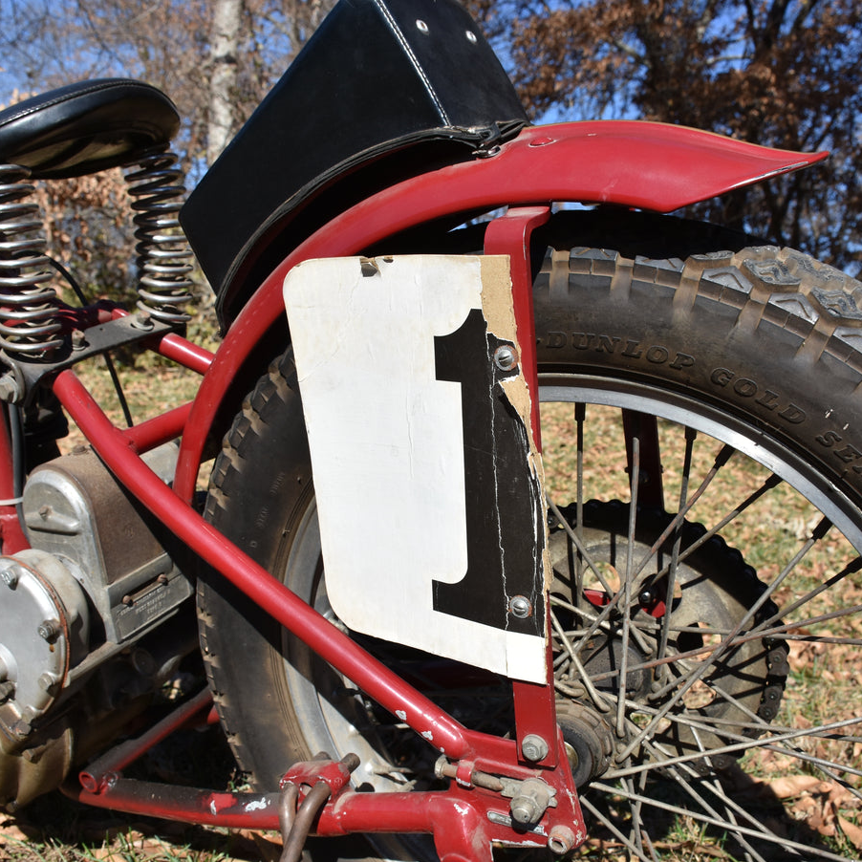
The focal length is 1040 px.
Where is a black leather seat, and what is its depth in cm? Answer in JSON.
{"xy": [17, 134], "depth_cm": 76.3}
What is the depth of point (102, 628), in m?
0.855
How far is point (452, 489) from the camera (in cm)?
68.1
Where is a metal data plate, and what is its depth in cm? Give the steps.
Position in the image: (421, 455)
Opposite edges: (380, 260), (471, 662)
Size in the image = √((471 - 380)² + (662 - 260)²) = 412 px
True size ≈ 27.1 cm
Distance from the camera = focal length × true size / size in the image = 1040 × 27.1 / 412 = 68.4 cm
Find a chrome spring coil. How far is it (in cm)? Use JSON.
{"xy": [16, 260], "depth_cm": 80.8}
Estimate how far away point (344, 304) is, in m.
0.690
